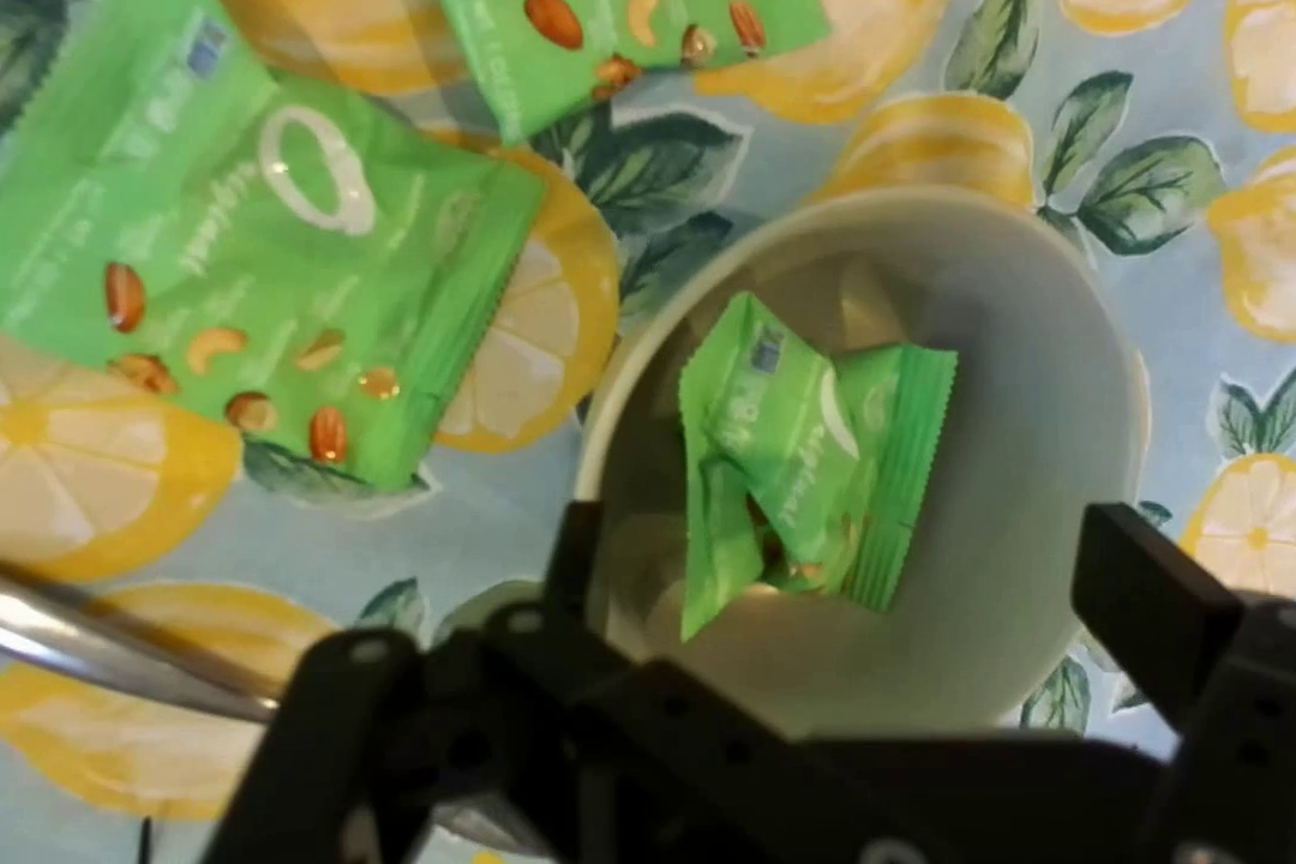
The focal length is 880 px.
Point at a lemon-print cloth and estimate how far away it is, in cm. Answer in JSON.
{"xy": [1210, 133], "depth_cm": 28.0}
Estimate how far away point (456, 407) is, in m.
0.225
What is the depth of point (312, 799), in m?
0.084
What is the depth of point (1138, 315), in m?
0.291
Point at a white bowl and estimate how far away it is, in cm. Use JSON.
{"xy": [841, 670], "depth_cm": 24.4}
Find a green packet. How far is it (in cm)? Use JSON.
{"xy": [233, 241], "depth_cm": 17.9}
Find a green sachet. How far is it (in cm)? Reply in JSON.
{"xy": [553, 52], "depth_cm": 19.2}
